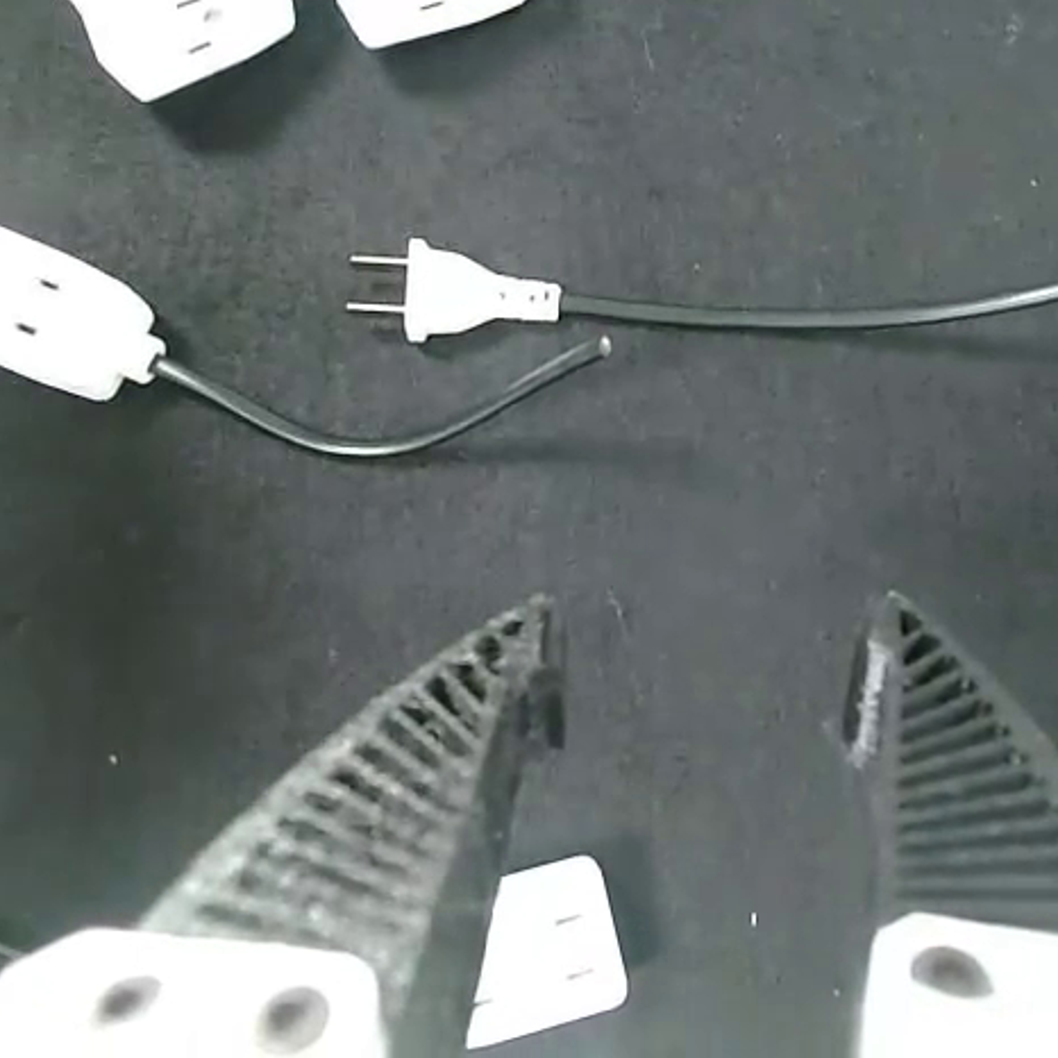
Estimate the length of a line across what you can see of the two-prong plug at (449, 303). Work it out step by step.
Real span ≈ 2.0 cm
Edge pixels: (439, 335), (464, 257)
Span in pixels = √((464 - 439)² + (335 - 257)²) = 82 px
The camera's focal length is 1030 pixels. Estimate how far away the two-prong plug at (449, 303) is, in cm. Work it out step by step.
Depth = focal length × real span / span in pixels = 1030 × 2.0 / 82 = 25.1 cm
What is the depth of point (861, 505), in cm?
25.7
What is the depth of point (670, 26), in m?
0.280
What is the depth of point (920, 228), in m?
0.271
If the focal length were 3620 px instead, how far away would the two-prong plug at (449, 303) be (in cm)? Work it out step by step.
Depth = focal length × real span / span in pixels = 3620 × 2.0 / 82 = 88.3 cm
